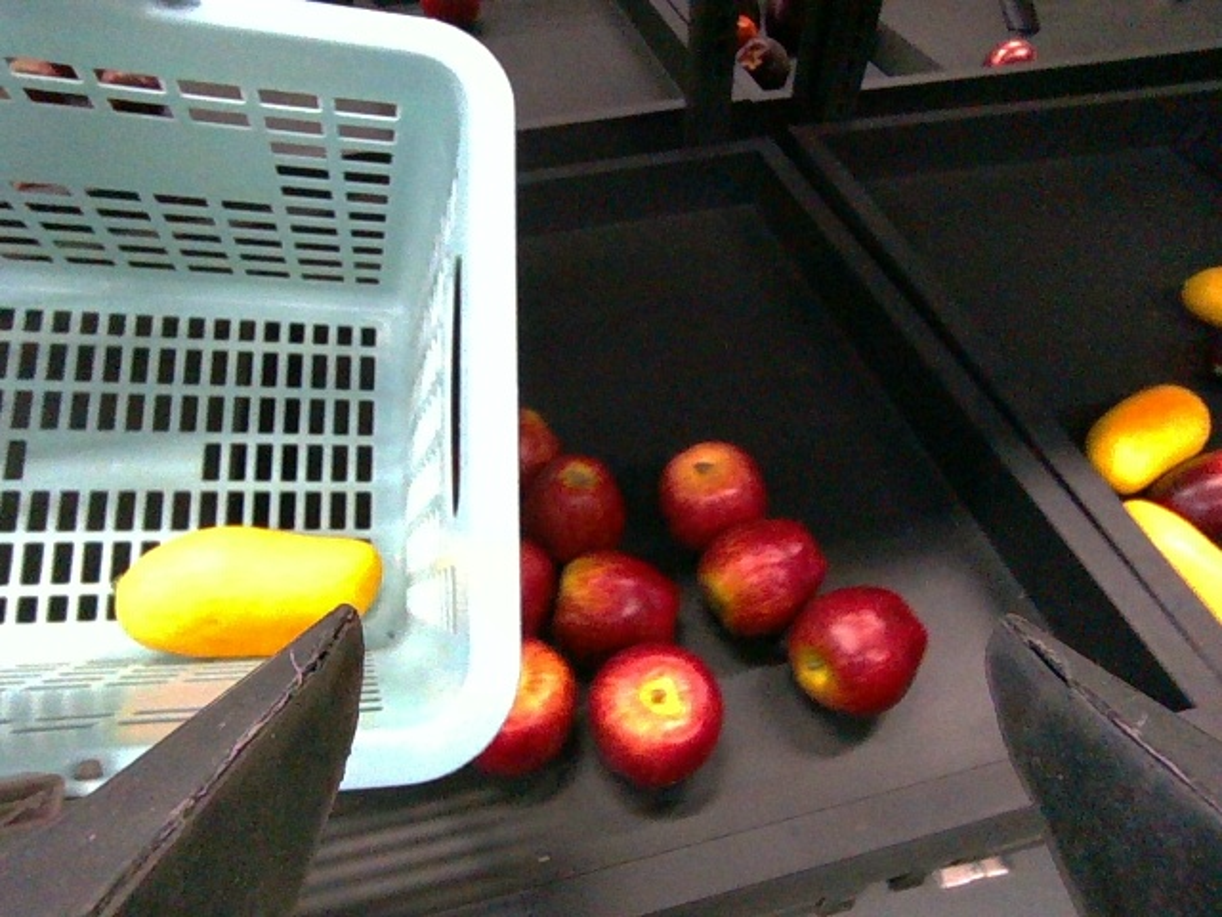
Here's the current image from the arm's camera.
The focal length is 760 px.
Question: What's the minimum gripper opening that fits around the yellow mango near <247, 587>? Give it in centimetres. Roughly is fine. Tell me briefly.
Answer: A gripper closing on the yellow mango near <247, 587> needs an opening of about 6 cm.

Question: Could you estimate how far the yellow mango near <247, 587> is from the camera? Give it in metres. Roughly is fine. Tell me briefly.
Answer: The camera sees the yellow mango near <247, 587> at a depth of 0.35 m.

